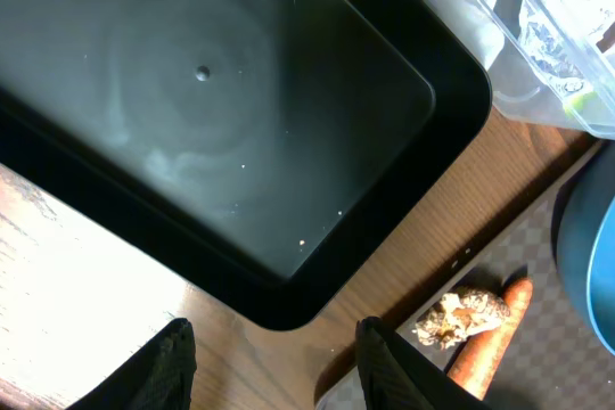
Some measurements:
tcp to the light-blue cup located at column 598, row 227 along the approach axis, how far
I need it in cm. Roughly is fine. 13 cm
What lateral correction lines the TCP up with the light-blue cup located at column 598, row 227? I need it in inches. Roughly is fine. right: 8 in
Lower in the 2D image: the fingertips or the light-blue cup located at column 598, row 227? the fingertips
